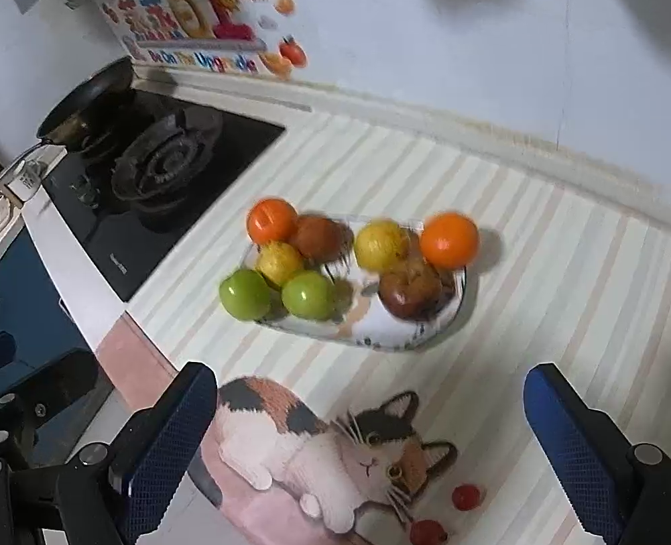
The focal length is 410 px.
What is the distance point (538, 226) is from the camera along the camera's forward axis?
45.5cm

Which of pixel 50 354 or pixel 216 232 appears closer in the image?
pixel 216 232

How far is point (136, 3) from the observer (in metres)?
0.769

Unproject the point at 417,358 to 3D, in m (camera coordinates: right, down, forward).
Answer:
(0.085, 0.090, 0.420)

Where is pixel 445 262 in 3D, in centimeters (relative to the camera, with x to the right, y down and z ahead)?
(10.9, -1.0, 40.1)

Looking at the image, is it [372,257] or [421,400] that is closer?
[421,400]

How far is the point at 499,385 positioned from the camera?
37.9 cm

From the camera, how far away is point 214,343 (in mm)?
504

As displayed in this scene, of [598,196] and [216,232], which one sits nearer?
[598,196]

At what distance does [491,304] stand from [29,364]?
143.7 cm

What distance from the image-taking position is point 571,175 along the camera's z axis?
17.69 inches

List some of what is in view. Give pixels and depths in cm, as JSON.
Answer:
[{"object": "patterned plate", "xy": [371, 330], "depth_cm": 43.9}]

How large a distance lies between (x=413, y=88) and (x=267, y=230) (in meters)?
0.282

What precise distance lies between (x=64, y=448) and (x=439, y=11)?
1.874m

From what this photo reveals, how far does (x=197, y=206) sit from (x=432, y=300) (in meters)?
0.431

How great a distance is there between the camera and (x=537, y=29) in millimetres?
333

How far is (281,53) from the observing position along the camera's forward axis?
64.3 centimetres

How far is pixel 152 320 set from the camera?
0.555m
